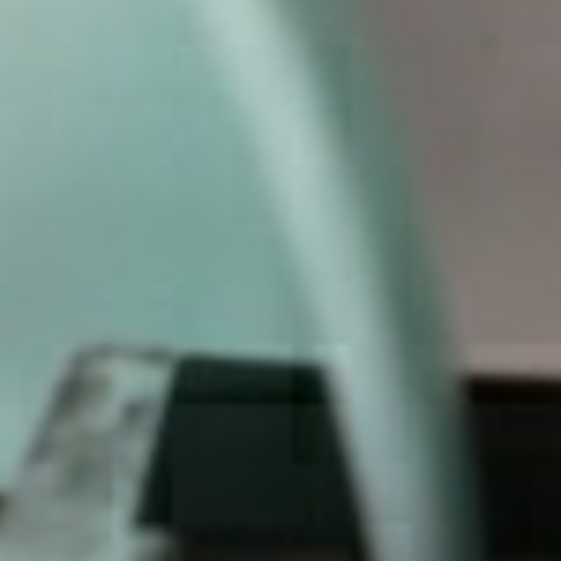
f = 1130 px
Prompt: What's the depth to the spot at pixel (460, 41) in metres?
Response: Around 0.16 m.

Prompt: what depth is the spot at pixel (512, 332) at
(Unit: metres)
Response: Around 0.17 m.

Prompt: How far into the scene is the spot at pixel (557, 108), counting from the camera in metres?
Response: That's 0.16 m.

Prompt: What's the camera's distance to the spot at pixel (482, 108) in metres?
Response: Somewhere near 0.17 m.

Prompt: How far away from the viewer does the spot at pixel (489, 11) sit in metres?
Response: Roughly 0.16 m from the viewpoint.

